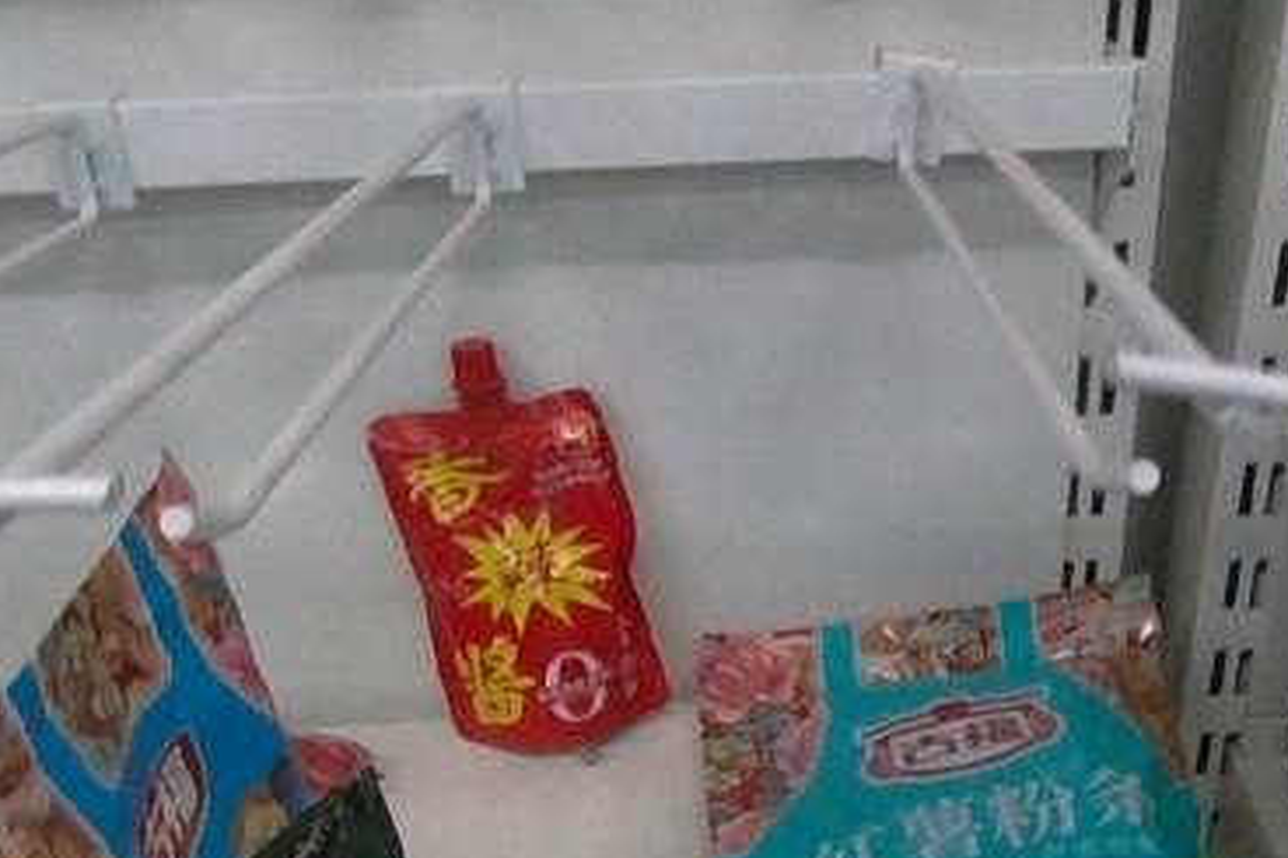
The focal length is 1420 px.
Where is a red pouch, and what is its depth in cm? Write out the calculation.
Location: (505, 492)
Endpoints: (459, 341), (581, 743)
Span in pixels = √((581 − 459)² + (743 − 341)²) = 420 px
Actual span ≈ 17.4 cm
Depth = focal length × actual span ÷ span in pixels = 1420 × 17.4 ÷ 420 = 58.8 cm
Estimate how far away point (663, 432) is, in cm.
56.3
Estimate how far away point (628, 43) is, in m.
0.48
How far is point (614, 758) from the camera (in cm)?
59.3
